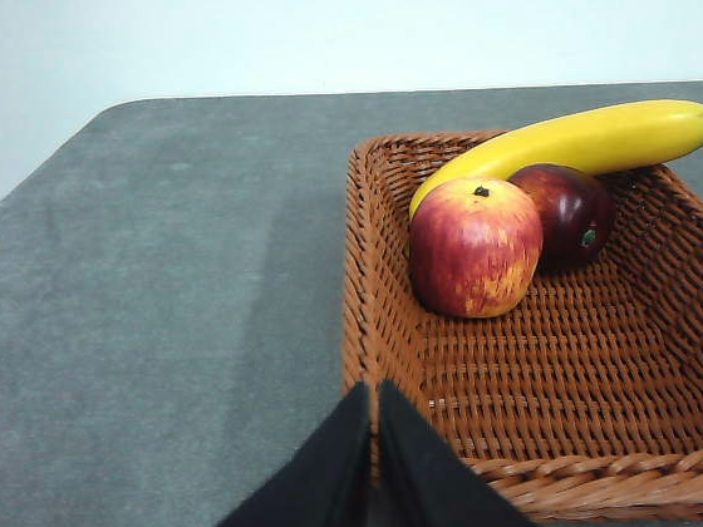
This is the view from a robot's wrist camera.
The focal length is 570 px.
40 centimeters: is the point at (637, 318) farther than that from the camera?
no
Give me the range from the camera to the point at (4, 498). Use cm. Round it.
25 centimeters
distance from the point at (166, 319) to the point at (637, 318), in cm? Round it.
27 centimeters
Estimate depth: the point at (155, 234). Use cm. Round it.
43 centimeters
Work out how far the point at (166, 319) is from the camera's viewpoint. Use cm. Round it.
34 centimeters
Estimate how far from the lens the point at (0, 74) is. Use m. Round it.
0.68 meters
